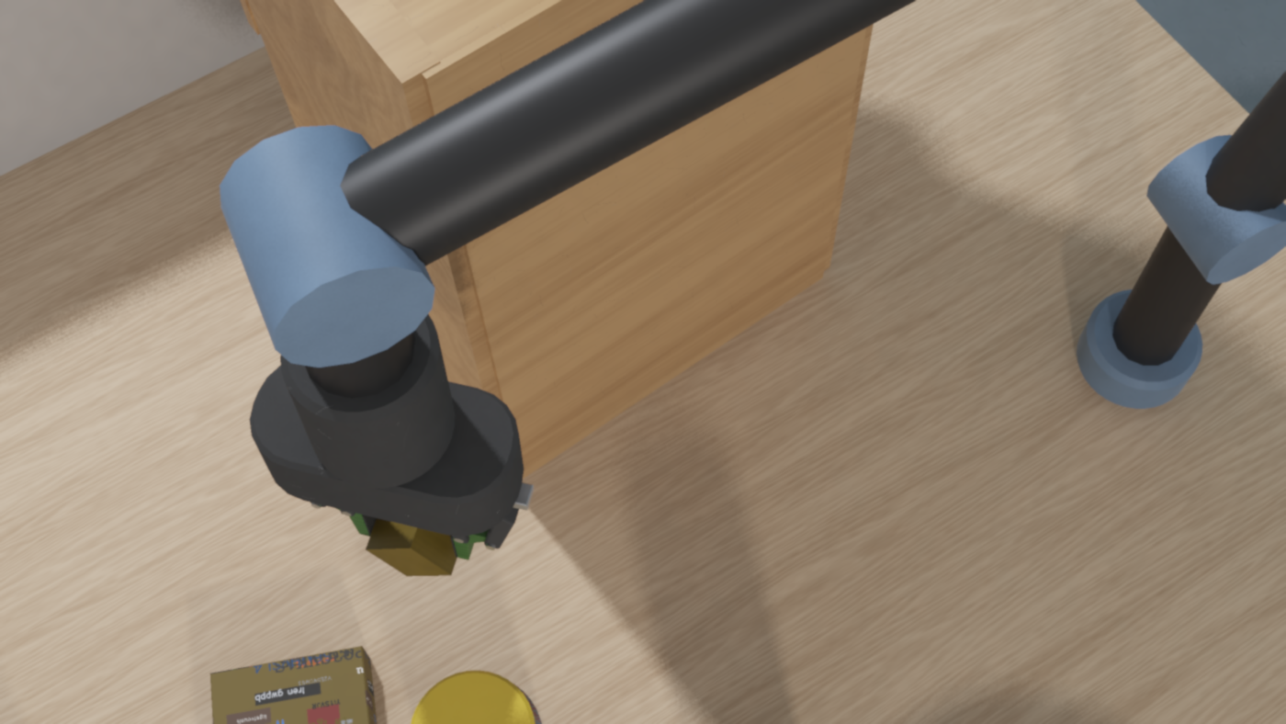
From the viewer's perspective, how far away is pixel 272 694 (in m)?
0.876

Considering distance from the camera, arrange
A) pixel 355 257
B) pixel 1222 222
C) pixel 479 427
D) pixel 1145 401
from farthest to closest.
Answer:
1. pixel 1145 401
2. pixel 1222 222
3. pixel 479 427
4. pixel 355 257

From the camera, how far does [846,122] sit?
33.92 inches

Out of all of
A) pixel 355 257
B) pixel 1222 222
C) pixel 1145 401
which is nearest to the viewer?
pixel 355 257

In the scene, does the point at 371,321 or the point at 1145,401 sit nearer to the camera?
the point at 371,321

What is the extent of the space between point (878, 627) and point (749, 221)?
256 millimetres

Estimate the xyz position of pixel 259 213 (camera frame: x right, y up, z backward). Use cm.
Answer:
(-12.3, 4.8, -49.0)

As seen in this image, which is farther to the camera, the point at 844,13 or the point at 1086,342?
the point at 1086,342

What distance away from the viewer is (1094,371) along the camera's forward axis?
3.167ft

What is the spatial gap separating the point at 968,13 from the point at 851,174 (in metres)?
0.169

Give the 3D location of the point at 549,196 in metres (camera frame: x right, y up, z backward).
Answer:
(-0.031, 0.055, -0.503)

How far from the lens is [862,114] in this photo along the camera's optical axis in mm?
1082

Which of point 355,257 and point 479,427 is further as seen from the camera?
point 479,427

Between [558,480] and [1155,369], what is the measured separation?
0.379m

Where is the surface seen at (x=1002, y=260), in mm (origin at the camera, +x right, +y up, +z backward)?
(242, 68, -1027)

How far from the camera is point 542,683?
90.4cm

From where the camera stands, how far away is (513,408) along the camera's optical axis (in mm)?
874

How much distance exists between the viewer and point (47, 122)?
3.472ft

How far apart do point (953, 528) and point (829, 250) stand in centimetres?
19.9

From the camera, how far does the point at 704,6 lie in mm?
481

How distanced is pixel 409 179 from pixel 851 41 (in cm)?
37.0

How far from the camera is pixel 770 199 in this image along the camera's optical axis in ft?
2.875

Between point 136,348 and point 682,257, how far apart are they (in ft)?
1.281
